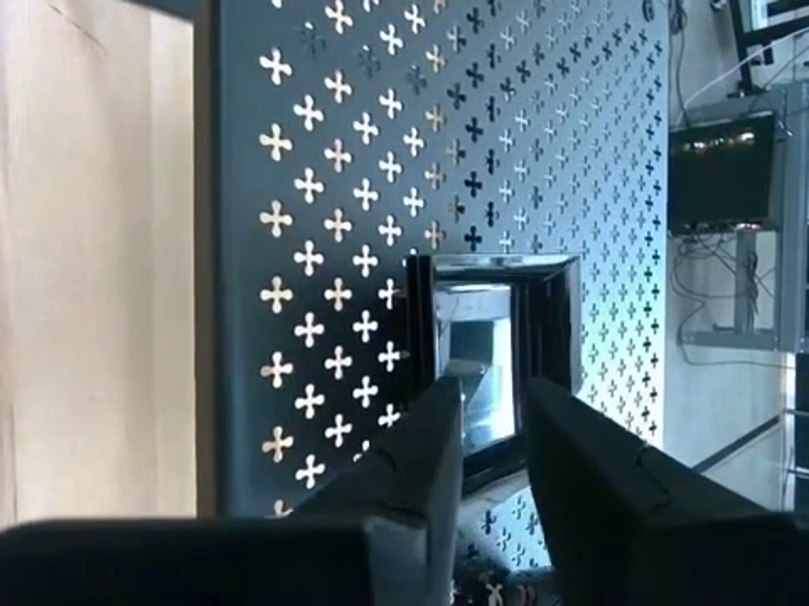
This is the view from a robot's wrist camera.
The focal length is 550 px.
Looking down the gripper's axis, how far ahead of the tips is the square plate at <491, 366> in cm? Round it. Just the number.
5
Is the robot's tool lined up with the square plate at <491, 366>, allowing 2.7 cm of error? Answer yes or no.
yes
